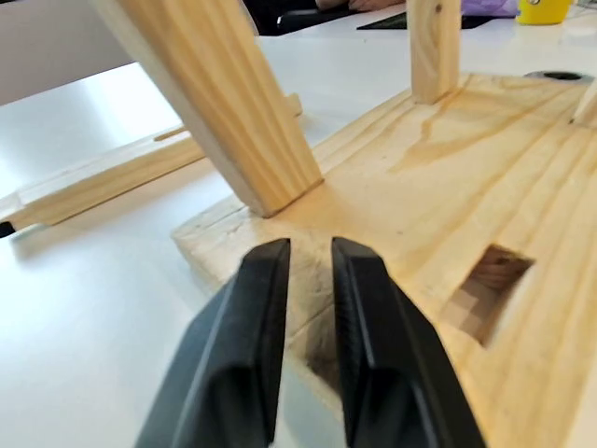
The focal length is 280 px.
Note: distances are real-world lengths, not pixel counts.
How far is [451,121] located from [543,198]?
0.081 metres

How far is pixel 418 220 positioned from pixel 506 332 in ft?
0.169

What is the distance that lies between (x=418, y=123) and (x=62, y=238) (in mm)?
249

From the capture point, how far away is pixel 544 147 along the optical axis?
0.477 feet

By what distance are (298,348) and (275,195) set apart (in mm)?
73

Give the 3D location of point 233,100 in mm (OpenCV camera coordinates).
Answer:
(-27, -54, 111)

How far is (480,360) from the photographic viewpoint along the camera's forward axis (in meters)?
0.082

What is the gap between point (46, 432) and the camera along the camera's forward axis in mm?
99

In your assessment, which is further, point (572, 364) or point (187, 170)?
point (187, 170)

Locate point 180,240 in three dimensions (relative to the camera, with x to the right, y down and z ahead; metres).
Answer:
(-0.058, 0.001, 0.135)

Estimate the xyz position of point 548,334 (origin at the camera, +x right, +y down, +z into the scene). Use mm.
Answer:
(74, 29, 85)

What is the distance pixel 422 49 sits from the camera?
0.613 ft

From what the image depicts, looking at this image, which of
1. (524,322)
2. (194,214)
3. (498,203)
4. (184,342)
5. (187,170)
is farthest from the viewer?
(187,170)

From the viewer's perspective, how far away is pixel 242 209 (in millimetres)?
144

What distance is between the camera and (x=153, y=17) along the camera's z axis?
8.7 cm

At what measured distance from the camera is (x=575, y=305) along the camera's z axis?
0.090 m

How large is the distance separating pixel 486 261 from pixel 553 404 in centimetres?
5.0

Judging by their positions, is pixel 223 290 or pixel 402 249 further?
pixel 402 249

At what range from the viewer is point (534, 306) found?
0.299 ft

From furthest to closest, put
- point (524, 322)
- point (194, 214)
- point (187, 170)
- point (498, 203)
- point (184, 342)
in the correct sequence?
point (187, 170) → point (194, 214) → point (498, 203) → point (524, 322) → point (184, 342)

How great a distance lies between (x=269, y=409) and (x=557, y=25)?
663mm

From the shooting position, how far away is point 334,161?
16.6cm

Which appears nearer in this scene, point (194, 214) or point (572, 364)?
point (572, 364)
